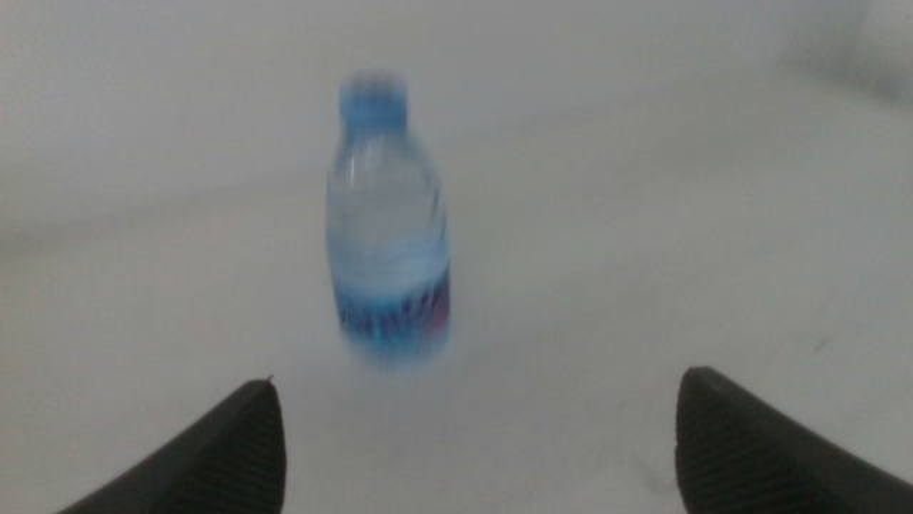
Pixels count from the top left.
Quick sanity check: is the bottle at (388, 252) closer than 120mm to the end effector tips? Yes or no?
No.
